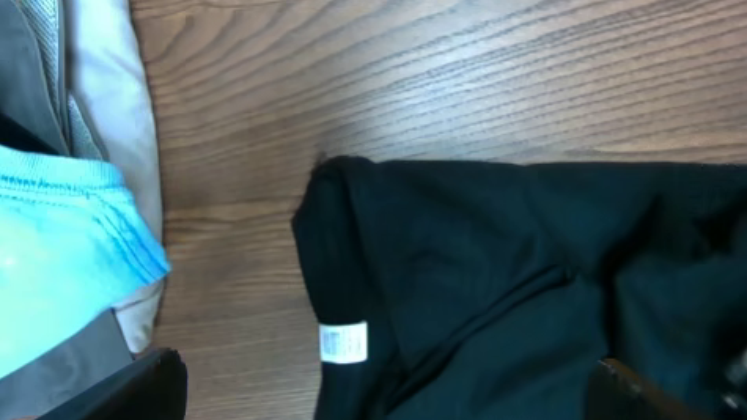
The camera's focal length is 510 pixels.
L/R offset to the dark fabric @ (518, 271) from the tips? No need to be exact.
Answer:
The horizontal offset in the image from the tool tip to the dark fabric @ (518, 271) is 9 cm right.
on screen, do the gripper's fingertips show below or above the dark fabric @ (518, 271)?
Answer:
In the picture, the gripper's fingertips are below the dark fabric @ (518, 271).
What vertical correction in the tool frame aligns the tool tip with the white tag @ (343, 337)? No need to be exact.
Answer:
The TCP, moving up or down in the gripper frame to center on the white tag @ (343, 337), needs to go 16 cm down.
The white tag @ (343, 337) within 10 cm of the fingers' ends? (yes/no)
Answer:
no
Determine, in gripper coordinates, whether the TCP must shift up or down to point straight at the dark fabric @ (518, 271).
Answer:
In gripper coordinates, pointing straight at the dark fabric @ (518, 271) requires the gripper to move down.
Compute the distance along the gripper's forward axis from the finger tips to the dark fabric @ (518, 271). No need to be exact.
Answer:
The dark fabric @ (518, 271) lies ahead of the gripper tips, along the gripper axis, by 21 cm.
